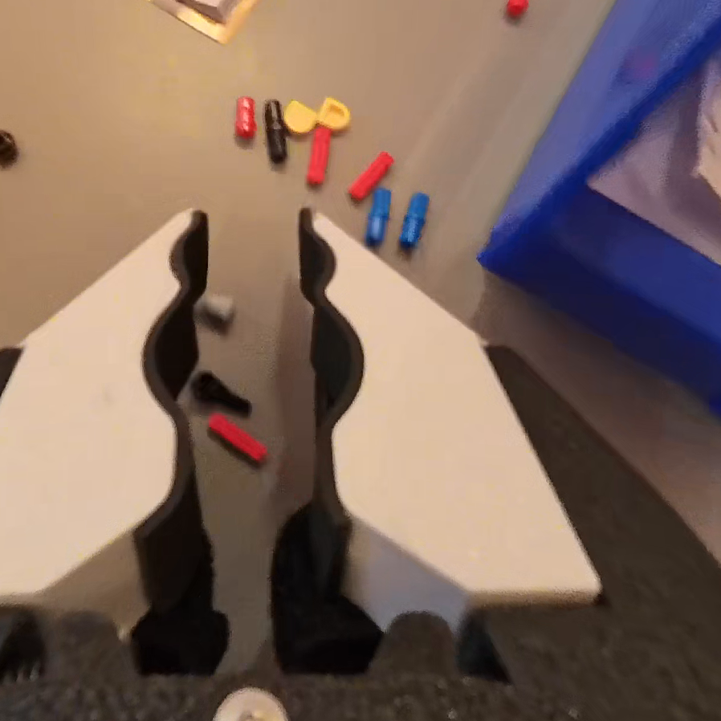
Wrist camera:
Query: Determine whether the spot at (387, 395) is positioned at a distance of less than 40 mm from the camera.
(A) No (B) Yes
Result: (A)
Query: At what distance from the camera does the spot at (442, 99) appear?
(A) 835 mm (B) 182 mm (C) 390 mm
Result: (B)
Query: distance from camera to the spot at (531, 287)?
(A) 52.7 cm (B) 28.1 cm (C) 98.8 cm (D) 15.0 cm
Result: (D)
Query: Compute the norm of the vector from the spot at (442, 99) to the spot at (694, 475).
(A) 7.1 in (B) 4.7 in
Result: (B)
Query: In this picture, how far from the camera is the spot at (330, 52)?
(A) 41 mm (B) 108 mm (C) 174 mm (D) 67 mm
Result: (C)
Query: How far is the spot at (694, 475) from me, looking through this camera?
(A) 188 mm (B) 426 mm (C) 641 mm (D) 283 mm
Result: (A)
